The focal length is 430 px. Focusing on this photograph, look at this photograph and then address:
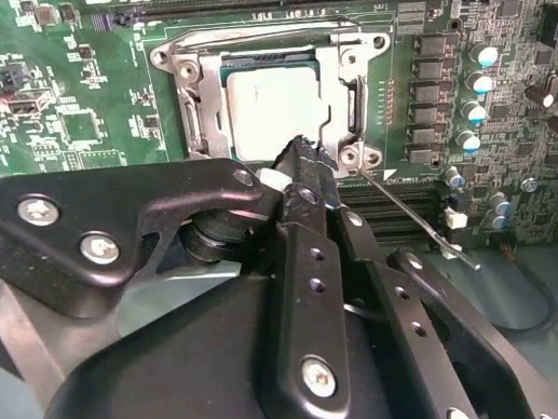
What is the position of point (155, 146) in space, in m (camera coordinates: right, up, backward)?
(-0.060, 0.031, -0.207)

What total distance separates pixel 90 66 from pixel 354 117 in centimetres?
12.0

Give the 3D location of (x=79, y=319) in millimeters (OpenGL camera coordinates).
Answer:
(-32, -17, -68)

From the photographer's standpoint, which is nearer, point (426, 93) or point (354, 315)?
point (354, 315)

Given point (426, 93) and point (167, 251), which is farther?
point (426, 93)

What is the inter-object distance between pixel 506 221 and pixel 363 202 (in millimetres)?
78

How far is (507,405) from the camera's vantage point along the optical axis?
0.284 feet

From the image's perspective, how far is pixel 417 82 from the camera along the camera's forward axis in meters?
0.189

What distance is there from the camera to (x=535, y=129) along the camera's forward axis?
20.3 centimetres

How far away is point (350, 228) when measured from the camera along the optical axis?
0.120 meters

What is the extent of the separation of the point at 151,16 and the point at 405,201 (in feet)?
0.493

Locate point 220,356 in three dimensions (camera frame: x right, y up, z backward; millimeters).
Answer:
(-9, -23, -67)

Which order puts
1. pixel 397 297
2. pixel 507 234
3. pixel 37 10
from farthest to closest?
pixel 507 234 > pixel 37 10 > pixel 397 297

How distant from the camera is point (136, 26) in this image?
0.574ft

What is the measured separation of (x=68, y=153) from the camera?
208 mm

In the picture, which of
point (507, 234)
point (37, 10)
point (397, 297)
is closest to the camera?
point (397, 297)

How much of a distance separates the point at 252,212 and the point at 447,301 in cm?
5.3

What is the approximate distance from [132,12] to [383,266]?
139mm

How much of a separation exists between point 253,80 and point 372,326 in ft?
0.409

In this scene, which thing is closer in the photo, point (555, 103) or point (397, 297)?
point (397, 297)

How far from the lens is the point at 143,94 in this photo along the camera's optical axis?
19.2cm

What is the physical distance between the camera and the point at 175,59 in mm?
177

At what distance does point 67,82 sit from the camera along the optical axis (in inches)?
7.42
